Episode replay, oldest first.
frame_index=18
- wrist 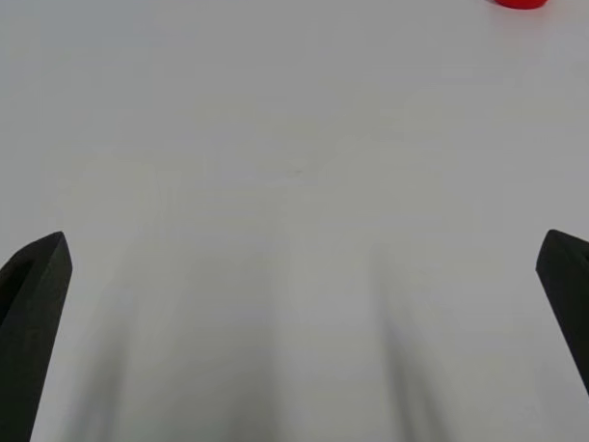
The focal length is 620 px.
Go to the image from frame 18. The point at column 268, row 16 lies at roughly 19.6 inches from the camera.
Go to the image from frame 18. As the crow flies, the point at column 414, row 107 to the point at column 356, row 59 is 2.9 inches.
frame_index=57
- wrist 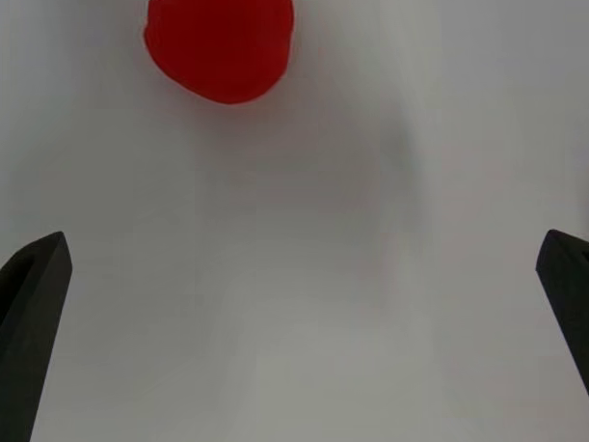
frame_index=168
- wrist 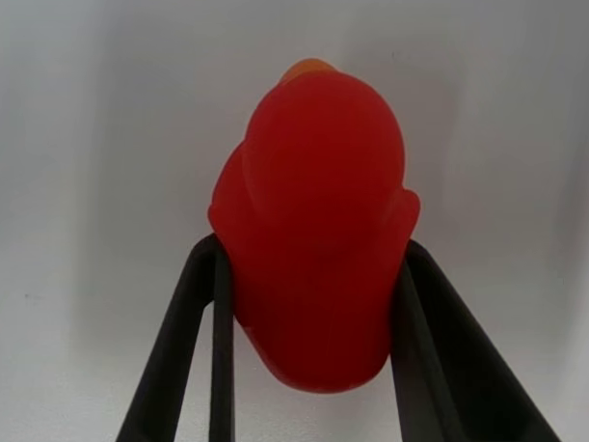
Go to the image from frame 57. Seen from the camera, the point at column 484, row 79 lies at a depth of 8.6 inches.
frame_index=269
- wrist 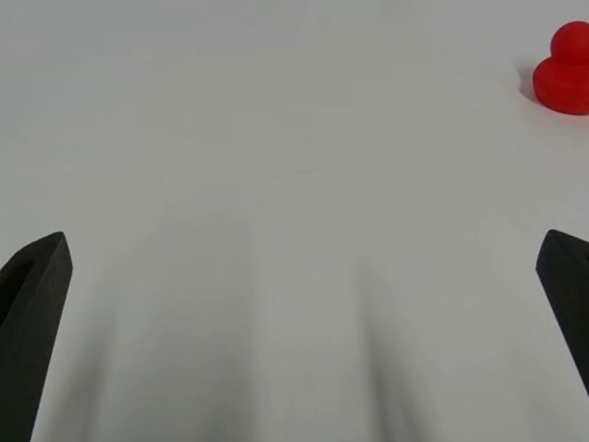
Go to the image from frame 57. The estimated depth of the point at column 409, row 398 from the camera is 7.9 inches.
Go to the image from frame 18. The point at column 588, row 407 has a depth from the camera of 8.1 inches.
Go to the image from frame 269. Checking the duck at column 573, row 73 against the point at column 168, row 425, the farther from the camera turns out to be the duck at column 573, row 73.
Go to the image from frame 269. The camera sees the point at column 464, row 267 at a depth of 10.7 inches.
